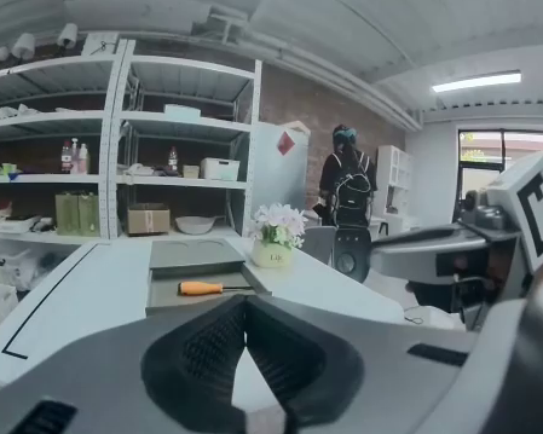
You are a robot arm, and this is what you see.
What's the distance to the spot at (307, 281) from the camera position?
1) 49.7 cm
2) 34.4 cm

1) 49.7 cm

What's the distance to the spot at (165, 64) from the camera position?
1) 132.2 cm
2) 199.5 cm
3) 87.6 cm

3) 87.6 cm

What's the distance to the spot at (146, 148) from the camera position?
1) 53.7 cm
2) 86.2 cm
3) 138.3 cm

3) 138.3 cm

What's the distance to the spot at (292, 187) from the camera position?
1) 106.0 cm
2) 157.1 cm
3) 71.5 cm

2) 157.1 cm

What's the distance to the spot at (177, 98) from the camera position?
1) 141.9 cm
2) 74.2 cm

1) 141.9 cm

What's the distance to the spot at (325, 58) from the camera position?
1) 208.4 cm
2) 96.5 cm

1) 208.4 cm

